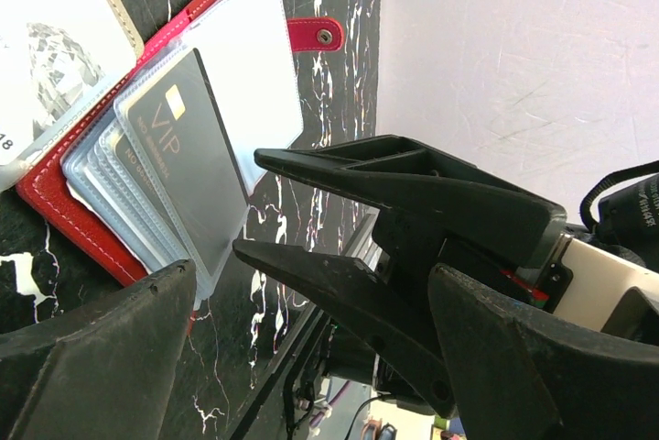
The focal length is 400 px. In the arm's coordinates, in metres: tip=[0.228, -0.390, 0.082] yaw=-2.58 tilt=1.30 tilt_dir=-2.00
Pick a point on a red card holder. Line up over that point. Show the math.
Red card holder: at (73, 229)
Going straight down, the gripper lands at: (185, 252)
Offset right in the picture ≈ -0.042 m
Offset up in the picture ≈ 0.024 m
Picture right, in the arm's axes = (cos(yaw), sin(yaw)) = (cos(-2.58), sin(-2.58)) = (-0.846, -0.533)
Picture up, in the arm's axes = (-sin(yaw), cos(yaw)) = (0.533, -0.846)
Move = offset right × picture right + offset up × picture up = -0.042 × (-0.846, -0.533) + 0.024 × (0.533, -0.846) = (0.048, 0.002) m
New position = tip + move = (0.228, -0.390) + (0.048, 0.002) = (0.276, -0.388) m
Distance to move = √(0.048² + 0.002²) = 0.048 m
Lined up to begin with (within 0.02 m)? 0.048 ≥ 0.02, so no
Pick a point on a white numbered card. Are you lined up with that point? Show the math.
White numbered card: at (9, 73)
Going straight down, the gripper lands at: (185, 252)
Offset right in the picture ≈ -0.055 m
Offset up in the picture ≈ 0.069 m
Picture right, in the arm's axes = (cos(yaw), sin(yaw)) = (cos(-2.58), sin(-2.58)) = (-0.846, -0.533)
Picture up, in the arm's axes = (-sin(yaw), cos(yaw)) = (0.533, -0.846)
Move = offset right × picture right + offset up × picture up = -0.055 × (-0.846, -0.533) + 0.069 × (0.533, -0.846) = (0.083, -0.029) m
New position = tip + move = (0.228, -0.390) + (0.083, -0.029) = (0.311, -0.419) m
Distance to move = √(0.083² + (-0.029)²) = 0.088 m
Lined up (within 0.02 m)? 0.088 ≥ 0.02, so no
